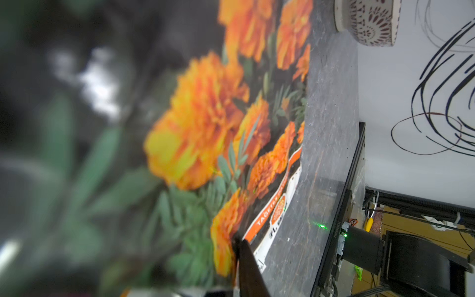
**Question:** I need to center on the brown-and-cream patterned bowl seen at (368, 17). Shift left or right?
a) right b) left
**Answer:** a) right

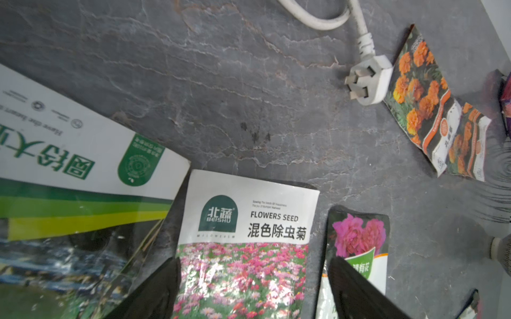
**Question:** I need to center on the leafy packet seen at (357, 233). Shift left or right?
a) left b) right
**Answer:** b) right

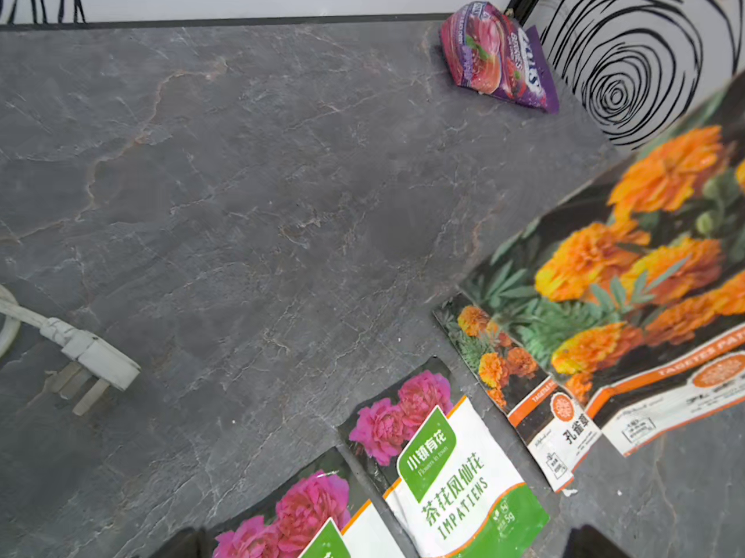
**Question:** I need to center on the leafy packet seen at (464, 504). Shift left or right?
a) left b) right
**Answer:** b) right

